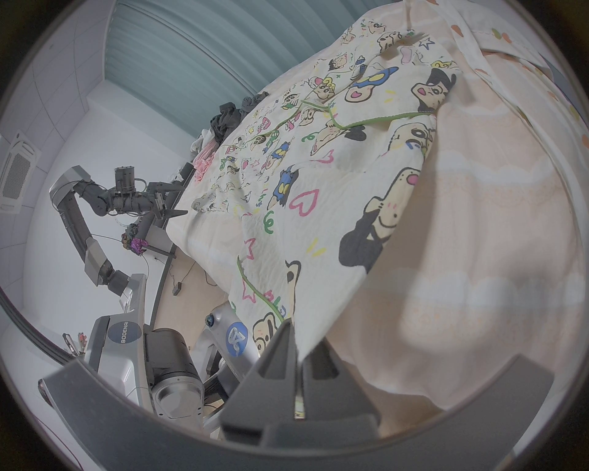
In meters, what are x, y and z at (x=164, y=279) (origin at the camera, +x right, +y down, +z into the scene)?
(-2.192, 0.742, 2.167)

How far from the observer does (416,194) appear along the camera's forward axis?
8.4 cm

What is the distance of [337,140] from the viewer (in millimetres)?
110

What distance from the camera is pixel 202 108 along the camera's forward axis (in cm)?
160.3

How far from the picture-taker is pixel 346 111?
117mm

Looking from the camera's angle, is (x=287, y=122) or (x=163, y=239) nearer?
(x=287, y=122)

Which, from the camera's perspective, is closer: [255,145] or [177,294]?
[255,145]

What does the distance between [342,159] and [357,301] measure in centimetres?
9.4

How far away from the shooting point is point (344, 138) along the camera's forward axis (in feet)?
0.35

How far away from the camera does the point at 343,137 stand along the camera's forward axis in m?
0.11

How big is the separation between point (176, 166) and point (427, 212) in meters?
3.16

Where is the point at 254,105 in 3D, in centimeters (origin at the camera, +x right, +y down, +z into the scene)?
(-22.0, -71.8, 70.7)

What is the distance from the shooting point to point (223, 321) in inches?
17.03

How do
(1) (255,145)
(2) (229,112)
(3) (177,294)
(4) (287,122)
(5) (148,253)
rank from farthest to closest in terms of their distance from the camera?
1. (5) (148,253)
2. (3) (177,294)
3. (2) (229,112)
4. (1) (255,145)
5. (4) (287,122)

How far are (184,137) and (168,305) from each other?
262.2 centimetres

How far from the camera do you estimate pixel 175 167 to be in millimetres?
2163

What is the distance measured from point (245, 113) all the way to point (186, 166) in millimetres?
2196

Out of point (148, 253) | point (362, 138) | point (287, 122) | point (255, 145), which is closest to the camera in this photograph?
point (362, 138)

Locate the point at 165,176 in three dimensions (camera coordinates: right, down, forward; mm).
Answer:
(-2142, -993, 2093)

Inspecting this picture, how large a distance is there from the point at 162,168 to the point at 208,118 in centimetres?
113.0

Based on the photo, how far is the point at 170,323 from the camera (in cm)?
143.8

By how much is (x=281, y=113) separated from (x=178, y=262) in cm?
244.8

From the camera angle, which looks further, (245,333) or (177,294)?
(177,294)
